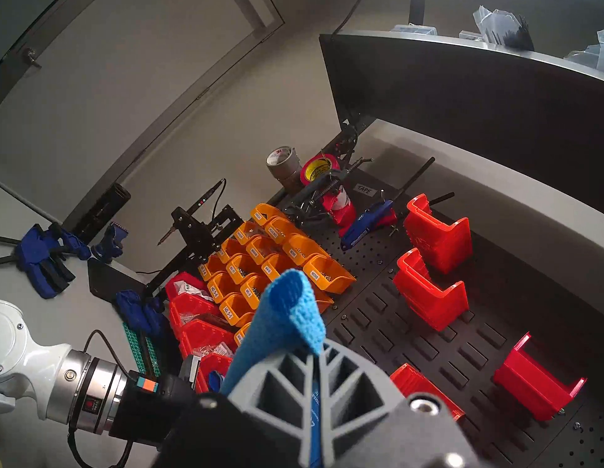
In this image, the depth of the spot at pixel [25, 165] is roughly 1.75 metres.
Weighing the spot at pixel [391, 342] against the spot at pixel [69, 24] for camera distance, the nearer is the spot at pixel [391, 342].
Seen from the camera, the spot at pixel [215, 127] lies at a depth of 1.94 metres.
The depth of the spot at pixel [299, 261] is 0.73 metres.
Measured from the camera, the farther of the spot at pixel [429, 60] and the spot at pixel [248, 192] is the spot at pixel [248, 192].
